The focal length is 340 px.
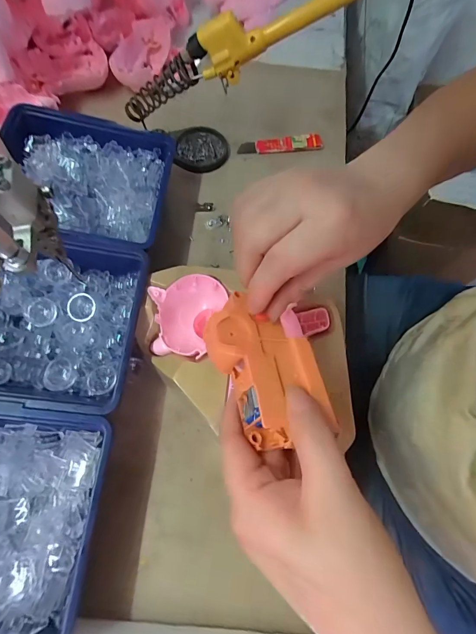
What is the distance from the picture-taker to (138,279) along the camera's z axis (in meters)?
0.295

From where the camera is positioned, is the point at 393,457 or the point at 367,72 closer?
the point at 393,457

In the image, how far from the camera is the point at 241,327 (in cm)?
20.3

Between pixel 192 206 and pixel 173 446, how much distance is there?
0.839ft

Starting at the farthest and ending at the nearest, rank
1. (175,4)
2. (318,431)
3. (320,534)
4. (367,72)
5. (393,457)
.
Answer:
(367,72), (175,4), (393,457), (318,431), (320,534)

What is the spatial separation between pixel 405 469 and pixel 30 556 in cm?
30.8

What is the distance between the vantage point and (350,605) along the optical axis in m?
0.140

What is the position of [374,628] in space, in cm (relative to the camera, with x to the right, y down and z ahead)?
(5.4, 12.3, 13.9)

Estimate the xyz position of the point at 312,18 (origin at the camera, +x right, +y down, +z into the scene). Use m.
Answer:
(0.062, -0.251, 0.275)

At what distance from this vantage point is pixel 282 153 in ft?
1.361

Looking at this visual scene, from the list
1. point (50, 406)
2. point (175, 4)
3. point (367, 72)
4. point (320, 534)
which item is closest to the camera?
point (320, 534)

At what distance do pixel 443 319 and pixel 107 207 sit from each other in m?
0.361

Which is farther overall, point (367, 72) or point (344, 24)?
point (367, 72)

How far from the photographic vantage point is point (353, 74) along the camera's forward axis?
0.656 m

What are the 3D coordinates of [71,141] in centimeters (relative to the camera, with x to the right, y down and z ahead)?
(-16.8, -17.7, 33.2)

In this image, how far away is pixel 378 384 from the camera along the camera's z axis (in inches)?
15.08

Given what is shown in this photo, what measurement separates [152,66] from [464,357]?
0.498 meters

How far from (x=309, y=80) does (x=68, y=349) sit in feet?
1.519

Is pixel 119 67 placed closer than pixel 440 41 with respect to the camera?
Yes

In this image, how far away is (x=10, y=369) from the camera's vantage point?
29.1 centimetres

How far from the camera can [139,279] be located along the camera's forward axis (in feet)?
0.970

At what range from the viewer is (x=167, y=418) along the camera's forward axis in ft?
1.017

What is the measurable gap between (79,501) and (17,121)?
353 millimetres
